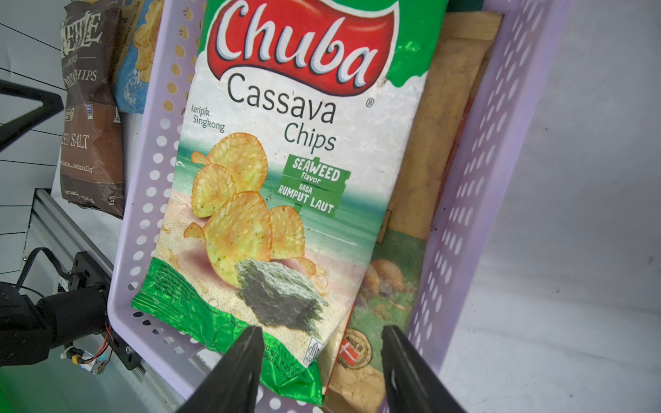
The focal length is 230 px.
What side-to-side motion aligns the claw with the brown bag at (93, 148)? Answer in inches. 12.4 inches left
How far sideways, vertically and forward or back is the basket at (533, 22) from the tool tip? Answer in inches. 3.9 inches right / 4.4 inches up / 2.9 inches forward
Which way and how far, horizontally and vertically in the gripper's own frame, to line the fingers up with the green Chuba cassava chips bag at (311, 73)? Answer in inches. 0.3 inches left / 3.6 inches up
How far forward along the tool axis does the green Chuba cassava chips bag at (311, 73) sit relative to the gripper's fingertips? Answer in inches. roughly 4.1 inches
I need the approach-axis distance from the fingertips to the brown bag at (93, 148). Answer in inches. roughly 9.8 inches
